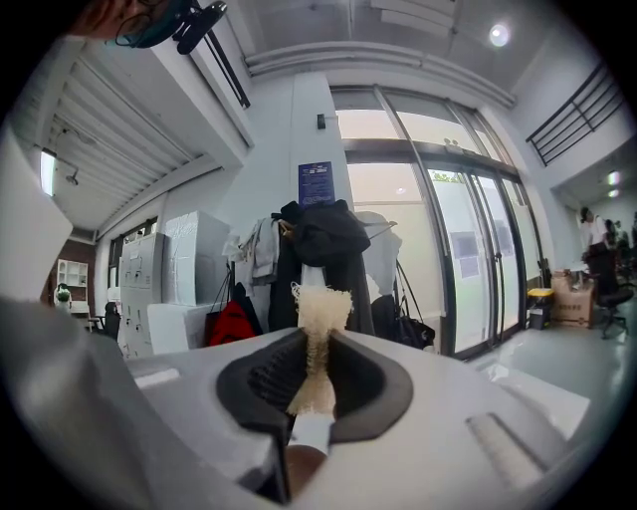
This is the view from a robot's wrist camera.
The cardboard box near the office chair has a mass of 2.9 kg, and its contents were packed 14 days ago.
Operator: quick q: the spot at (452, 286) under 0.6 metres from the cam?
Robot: No.
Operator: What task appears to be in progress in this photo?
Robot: Gripping a brush
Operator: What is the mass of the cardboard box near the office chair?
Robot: 2.9 kg
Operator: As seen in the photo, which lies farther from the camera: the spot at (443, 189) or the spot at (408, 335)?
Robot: Ranking the spot at (443, 189) and the spot at (408, 335) by depth, the farther comes out as the spot at (443, 189).
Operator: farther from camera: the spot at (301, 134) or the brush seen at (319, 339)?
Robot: Of the pair the spot at (301, 134) and the brush seen at (319, 339), the one farther out is the spot at (301, 134).
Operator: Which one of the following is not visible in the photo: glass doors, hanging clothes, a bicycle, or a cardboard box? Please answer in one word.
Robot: Bicycle
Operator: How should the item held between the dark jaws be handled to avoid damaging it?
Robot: It should be held firmly by its handle so that the bristles are not crushed or bent.
